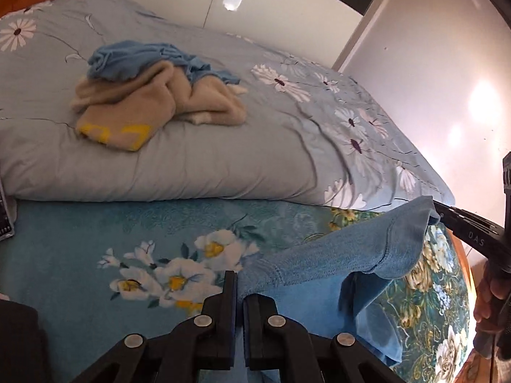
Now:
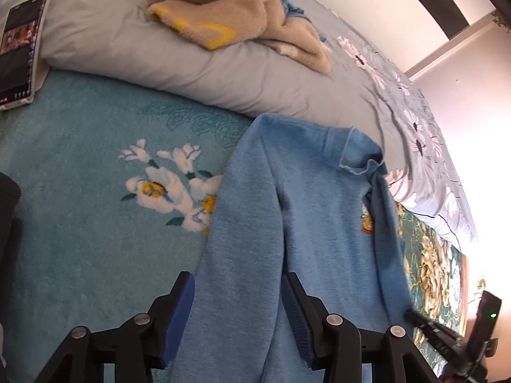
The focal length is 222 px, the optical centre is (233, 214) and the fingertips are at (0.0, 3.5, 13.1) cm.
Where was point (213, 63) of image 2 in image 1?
[141, 164]
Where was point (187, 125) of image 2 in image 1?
[138, 225]
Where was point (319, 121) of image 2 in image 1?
[242, 180]
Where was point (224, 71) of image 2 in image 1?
[151, 169]
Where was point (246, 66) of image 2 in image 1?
[168, 155]
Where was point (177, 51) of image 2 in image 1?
[110, 164]
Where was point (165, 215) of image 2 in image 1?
[145, 301]
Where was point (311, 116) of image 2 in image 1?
[234, 179]
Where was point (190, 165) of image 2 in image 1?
[150, 258]
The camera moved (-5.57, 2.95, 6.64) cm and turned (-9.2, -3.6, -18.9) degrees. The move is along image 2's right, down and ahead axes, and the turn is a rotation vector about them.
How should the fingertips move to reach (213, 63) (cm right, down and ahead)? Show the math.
In image 1: (141, 164)
Lens distortion: too large to triangulate
Estimated depth: about 23.3 cm
Right of the camera: about -2.5 cm
Down from the camera: about -19.2 cm
Offset = (right, down, depth) - fingertips = (-2.5, -19.2, 23.3) - (0.0, 3.5, 13.1) = (-2.5, -22.7, 10.2) cm
Between the fingers? no
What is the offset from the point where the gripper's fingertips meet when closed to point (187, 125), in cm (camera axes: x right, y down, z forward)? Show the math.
In image 1: (138, 225)
Lens distortion: too large to triangulate
Estimated depth: about 24.5 cm
Right of the camera: about -5.4 cm
Down from the camera: about -10.7 cm
Offset = (right, down, depth) - fingertips = (-5.4, -10.7, 24.5) - (0.0, 3.5, 13.1) = (-5.4, -14.2, 11.4) cm
Between the fingers? no
